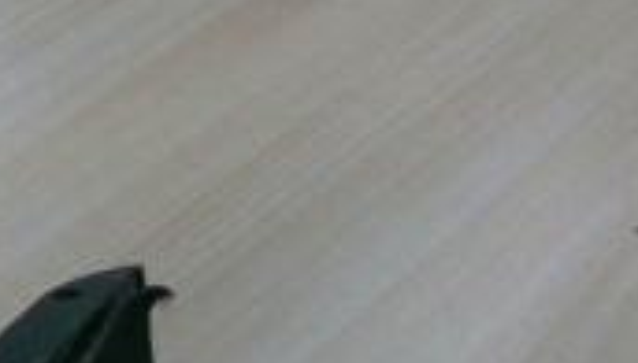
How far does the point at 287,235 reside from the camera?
0.161 m

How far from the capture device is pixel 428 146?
0.557 feet

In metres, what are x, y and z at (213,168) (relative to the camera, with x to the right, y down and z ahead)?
(-0.022, -0.002, 0.172)

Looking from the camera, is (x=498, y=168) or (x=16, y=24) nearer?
(x=498, y=168)

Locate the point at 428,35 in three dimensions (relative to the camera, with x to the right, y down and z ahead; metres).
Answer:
(0.026, -0.033, 0.188)

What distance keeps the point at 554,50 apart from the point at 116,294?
126 mm

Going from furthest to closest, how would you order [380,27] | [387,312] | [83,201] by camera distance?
[380,27], [83,201], [387,312]

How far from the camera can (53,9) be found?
0.203m

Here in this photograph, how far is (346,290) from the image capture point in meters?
0.152

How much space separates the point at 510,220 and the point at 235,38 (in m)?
0.078

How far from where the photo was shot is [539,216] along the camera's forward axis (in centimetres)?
15.7

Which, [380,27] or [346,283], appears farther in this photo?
[380,27]

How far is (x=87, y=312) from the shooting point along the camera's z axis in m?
0.085

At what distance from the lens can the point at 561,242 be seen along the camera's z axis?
0.154m

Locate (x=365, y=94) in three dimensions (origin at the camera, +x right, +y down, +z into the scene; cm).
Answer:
(1.1, -1.9, 18.0)

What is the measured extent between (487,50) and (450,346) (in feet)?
0.240

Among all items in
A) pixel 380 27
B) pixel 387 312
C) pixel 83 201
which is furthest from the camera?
pixel 380 27

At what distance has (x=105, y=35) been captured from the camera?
0.197 meters

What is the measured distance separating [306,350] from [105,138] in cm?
6.7

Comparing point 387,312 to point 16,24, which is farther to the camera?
point 16,24

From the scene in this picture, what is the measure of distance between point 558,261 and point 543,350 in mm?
19

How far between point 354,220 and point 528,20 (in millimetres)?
67

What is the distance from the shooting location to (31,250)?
164mm
